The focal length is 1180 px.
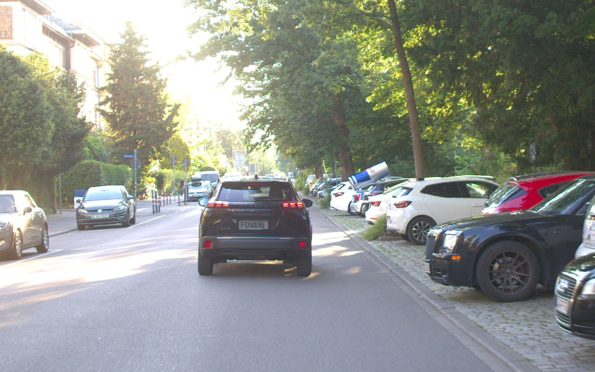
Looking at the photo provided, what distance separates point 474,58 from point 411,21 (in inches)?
79.8

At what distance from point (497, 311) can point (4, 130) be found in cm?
3221

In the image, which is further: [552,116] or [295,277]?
[552,116]

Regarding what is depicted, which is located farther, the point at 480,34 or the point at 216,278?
the point at 480,34

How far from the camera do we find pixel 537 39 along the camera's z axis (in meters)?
30.1

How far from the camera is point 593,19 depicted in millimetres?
24899

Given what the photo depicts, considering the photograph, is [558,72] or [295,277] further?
[558,72]

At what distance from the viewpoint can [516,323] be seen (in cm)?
1184

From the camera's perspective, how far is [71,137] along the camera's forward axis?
52.8 m

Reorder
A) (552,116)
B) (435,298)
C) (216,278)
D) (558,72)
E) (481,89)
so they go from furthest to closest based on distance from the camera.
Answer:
(558,72)
(481,89)
(552,116)
(216,278)
(435,298)

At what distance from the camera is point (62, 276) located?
17299 millimetres

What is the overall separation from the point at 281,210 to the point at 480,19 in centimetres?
1222

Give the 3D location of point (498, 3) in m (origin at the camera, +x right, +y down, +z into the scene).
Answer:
(4.77, -4.29, 28.10)

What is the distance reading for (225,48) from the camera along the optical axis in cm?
5602

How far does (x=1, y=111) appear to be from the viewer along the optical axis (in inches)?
1666

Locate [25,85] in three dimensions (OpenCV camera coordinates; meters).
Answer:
(-9.77, -3.60, 42.42)

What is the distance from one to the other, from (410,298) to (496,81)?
1420cm

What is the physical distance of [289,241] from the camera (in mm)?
17316

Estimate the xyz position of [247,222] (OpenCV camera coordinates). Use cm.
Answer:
(-72, 53, 1705)

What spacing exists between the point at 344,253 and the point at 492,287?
10135 mm

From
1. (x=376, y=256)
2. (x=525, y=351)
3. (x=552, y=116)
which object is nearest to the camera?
(x=525, y=351)

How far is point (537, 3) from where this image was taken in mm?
29096

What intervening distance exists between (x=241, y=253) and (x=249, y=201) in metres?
0.76
